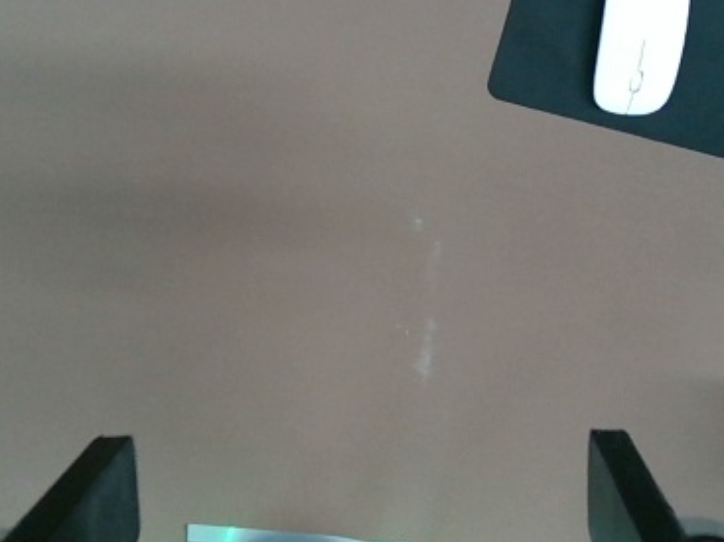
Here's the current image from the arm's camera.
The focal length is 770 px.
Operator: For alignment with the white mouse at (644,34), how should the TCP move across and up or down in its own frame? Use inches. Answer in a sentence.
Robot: To center the white mouse at (644,34) on the tool axis, the gripper moves 6.6 in right and 4.5 in up.
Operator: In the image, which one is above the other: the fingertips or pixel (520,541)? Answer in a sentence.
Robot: The fingertips appear above pixel (520,541) in the image.
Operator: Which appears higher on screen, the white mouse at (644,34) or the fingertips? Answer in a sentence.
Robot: In the image, the white mouse at (644,34) appears higher than the fingertips.
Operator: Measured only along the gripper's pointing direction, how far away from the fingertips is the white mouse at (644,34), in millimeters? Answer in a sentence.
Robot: Along the tool axis, the white mouse at (644,34) sits beyond the tool tip by 372 mm.
